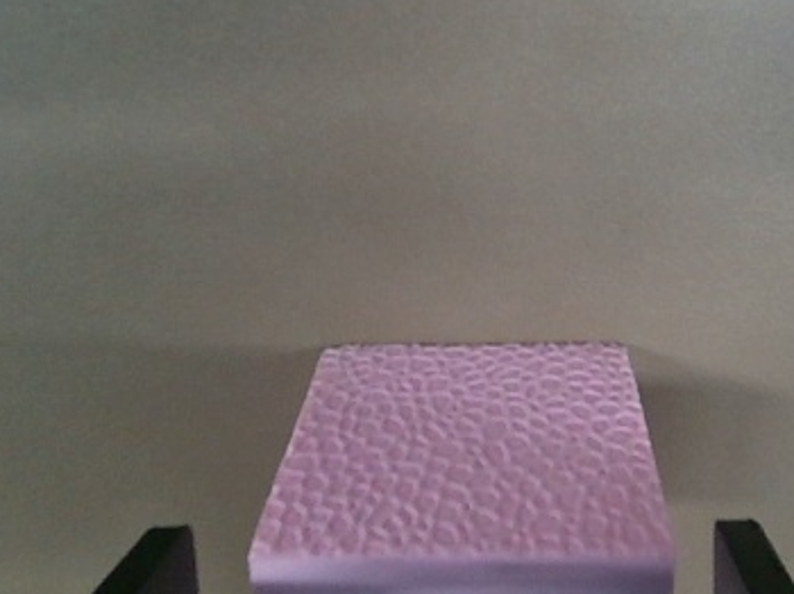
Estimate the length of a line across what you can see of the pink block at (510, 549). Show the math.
Actual size ≈ 5.6 cm
Opposite edges: (252, 549), (672, 549)
Apparent size = 672 - 252 = 420 px
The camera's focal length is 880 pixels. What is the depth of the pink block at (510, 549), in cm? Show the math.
Distance = focal length * actual size / apparent size = 880 * 5.6 / 420 = 11.7 cm
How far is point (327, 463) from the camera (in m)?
0.134
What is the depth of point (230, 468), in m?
0.183
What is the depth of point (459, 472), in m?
0.132
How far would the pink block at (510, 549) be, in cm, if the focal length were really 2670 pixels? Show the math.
Distance = focal length * actual size / apparent size = 2670 * 5.6 / 420 = 35.6 cm
